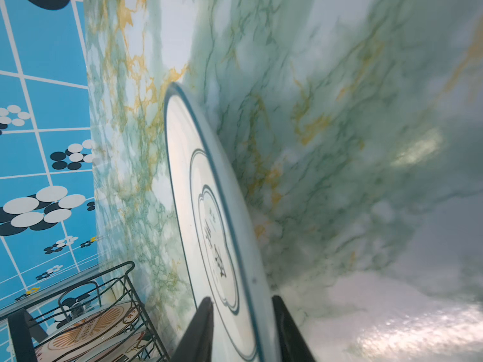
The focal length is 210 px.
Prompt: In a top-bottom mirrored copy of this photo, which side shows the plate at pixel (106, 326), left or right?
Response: left

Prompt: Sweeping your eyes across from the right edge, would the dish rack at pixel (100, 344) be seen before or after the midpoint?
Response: after

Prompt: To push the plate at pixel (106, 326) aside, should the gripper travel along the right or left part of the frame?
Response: left

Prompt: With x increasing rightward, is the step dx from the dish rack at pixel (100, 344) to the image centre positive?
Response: yes

